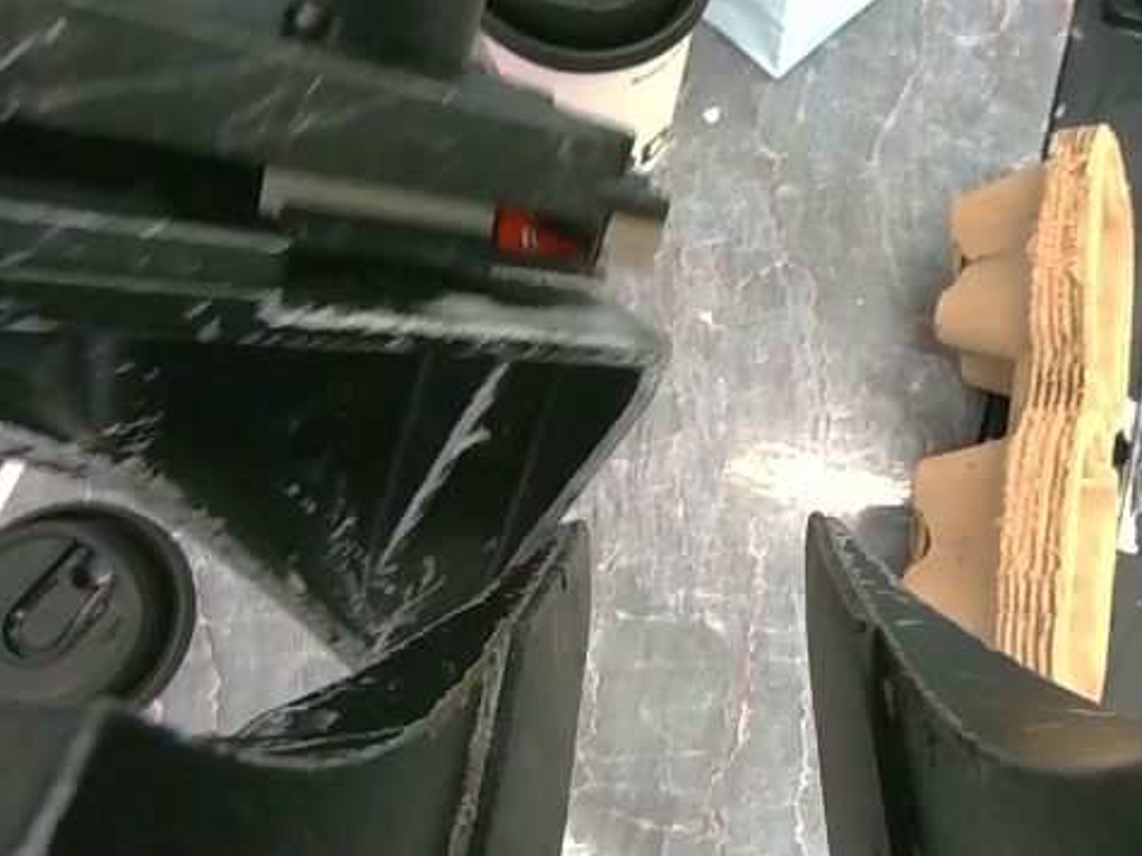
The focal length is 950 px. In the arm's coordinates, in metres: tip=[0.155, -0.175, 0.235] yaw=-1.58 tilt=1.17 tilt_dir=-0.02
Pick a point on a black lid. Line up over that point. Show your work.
Black lid: at (70, 607)
Where the gripper would land: (697, 640)
Offset right in the picture ≈ -0.230 m
Offset up in the picture ≈ 0.011 m
Picture right, in the arm's axes = (cos(yaw), sin(yaw)) = (cos(-1.58), sin(-1.58)) = (-0.009, -1.000)
Picture up, in the arm's axes = (-sin(yaw), cos(yaw)) = (1.000, -0.009)
Move = offset right · picture right + offset up · picture up = -0.230 · (-0.009, -1.000) + 0.011 · (1.000, -0.009) = (0.013, 0.230) m
Goal = tip + move = (0.155, -0.175) + (0.013, 0.230) = (0.168, 0.055) m
Distance to move = √(0.013² + 0.230²) = 0.230 m
Already lined up (within 0.02 m)? 0.230 ≥ 0.02, so no
